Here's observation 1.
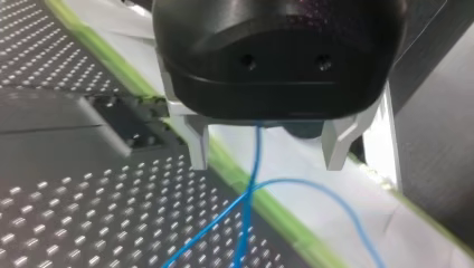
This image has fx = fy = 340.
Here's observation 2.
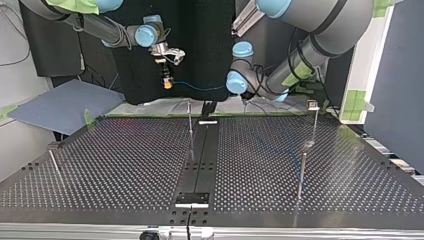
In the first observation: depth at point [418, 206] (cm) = 80
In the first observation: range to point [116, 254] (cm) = 26
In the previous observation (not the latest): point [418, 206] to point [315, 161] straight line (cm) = 34
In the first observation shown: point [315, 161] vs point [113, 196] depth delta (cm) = 32
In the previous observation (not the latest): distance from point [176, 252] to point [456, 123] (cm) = 71
